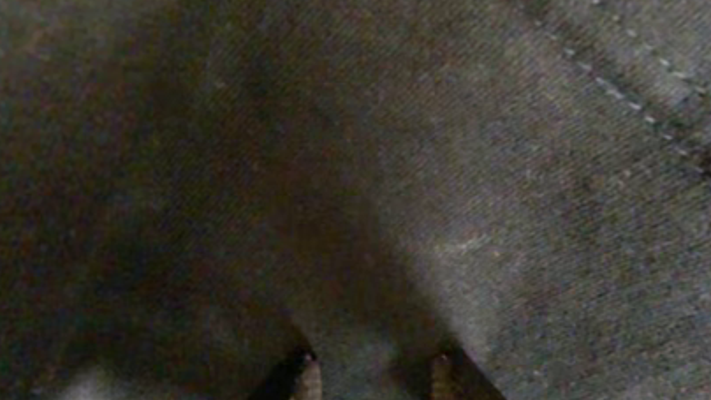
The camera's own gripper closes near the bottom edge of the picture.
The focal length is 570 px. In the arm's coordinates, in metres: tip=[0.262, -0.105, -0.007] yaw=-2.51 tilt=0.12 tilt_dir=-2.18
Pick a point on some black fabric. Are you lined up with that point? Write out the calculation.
Black fabric: pixel (375, 111)
Where the gripper would land: (372, 381)
Error right in the picture ≈ 0.000 m
Error up in the picture ≈ 0.046 m
Picture right, in the arm's axes = (cos(yaw), sin(yaw)) = (cos(-2.51), sin(-2.51)) = (-0.807, -0.590)
Picture up, in the arm's axes = (-sin(yaw), cos(yaw)) = (0.590, -0.807)
Move = error right × picture right + error up × picture up = 0.000 × (-0.807, -0.590) + 0.046 × (0.590, -0.807) = (0.027, -0.037) m
New position = tip + move = (0.262, -0.105) + (0.027, -0.037) = (0.289, -0.142) m
Length of the move = √(0.027² + (-0.037)²) = 0.046 m
Lined up (within 0.02 m)? 0.046 ≥ 0.02, so no
